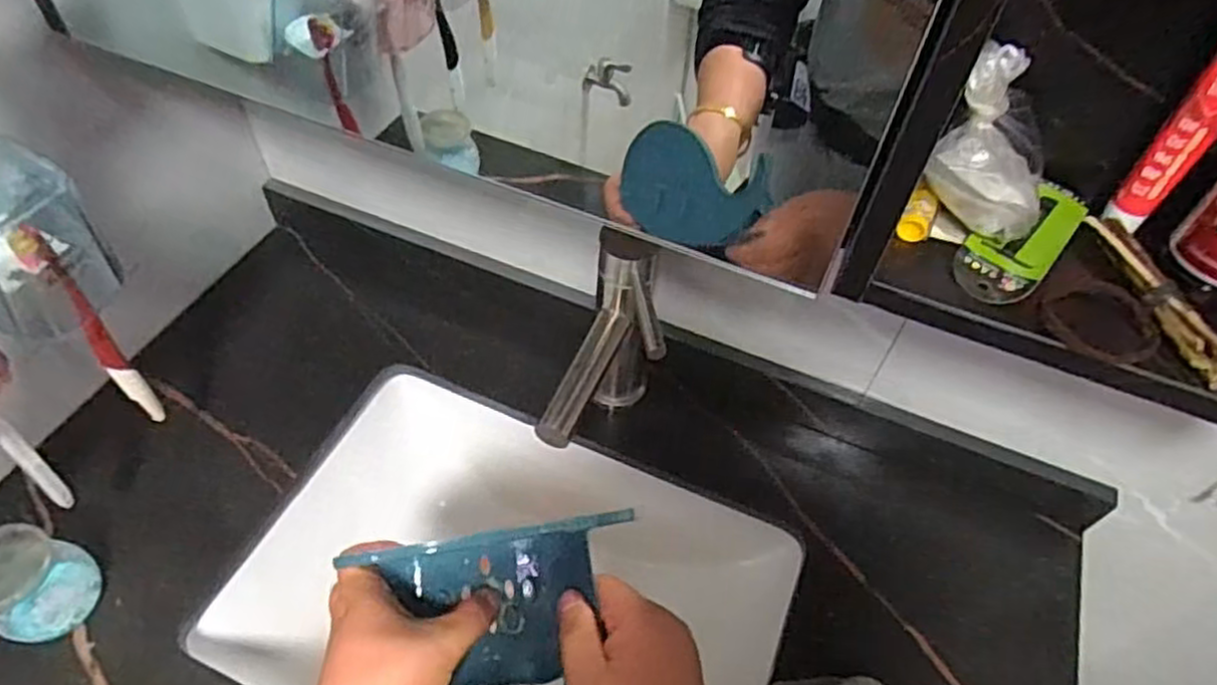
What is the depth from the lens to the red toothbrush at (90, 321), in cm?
46.7
